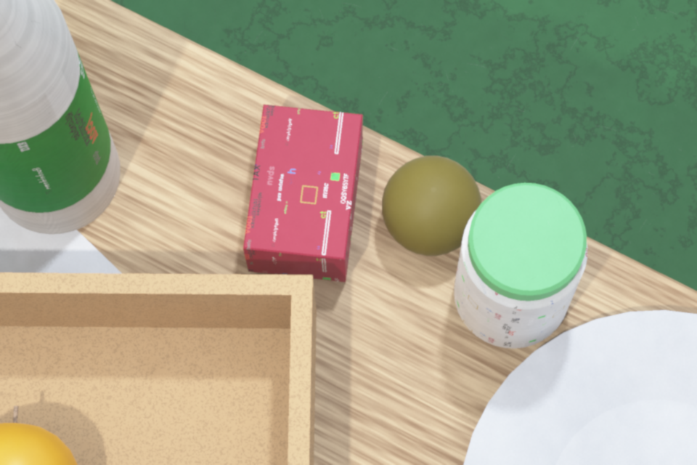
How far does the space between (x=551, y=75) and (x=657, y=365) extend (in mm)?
933

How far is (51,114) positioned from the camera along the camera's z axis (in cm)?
85.0

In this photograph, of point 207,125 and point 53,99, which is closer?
point 53,99

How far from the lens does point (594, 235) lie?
5.927 feet

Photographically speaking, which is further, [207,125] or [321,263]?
[207,125]

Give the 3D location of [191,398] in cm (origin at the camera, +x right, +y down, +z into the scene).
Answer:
(-8.8, 9.3, 96.7)

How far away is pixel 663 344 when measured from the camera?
3.161 ft

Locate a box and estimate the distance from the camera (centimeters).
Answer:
[303,192], 95.7 centimeters

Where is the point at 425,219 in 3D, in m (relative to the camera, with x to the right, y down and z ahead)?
(0.042, -0.007, 0.947)

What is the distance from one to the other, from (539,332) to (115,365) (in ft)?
0.78

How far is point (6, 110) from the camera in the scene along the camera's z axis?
32.33 inches

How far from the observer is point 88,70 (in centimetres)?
103.1

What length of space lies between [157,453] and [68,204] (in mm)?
147

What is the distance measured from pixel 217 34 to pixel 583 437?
40.07 inches

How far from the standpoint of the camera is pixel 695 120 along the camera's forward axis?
72.63 inches

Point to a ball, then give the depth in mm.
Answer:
[430, 205], 945 mm

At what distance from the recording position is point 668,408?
0.96 m

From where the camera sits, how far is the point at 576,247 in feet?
2.88

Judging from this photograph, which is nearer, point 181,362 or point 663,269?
point 181,362
